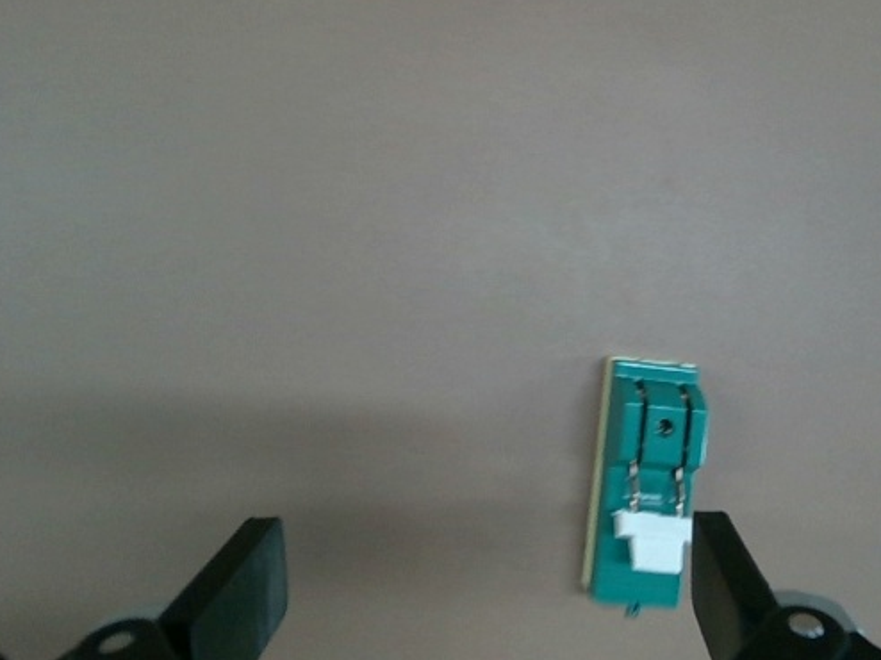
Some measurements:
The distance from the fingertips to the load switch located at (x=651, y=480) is seven inches.
